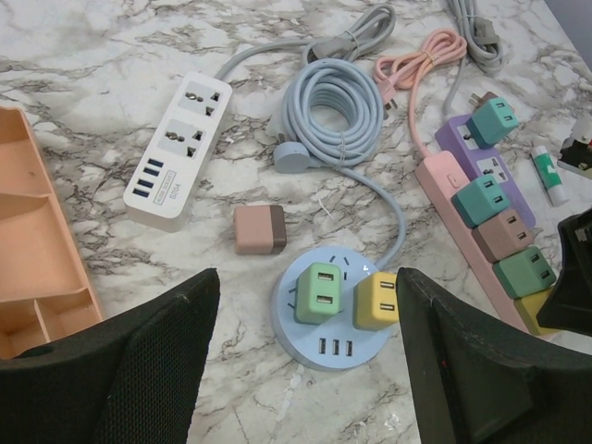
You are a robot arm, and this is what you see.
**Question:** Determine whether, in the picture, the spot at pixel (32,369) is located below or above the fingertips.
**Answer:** Below

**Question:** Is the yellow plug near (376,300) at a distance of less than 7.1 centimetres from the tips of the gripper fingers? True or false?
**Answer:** False

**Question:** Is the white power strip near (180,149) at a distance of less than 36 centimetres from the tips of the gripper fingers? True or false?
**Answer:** True

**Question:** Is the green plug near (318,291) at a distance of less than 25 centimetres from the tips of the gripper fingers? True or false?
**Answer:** True

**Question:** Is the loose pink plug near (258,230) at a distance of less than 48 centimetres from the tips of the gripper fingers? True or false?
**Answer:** True

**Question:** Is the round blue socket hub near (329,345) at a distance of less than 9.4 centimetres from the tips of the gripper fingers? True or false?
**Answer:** False

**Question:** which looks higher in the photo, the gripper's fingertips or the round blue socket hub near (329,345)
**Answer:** The gripper's fingertips

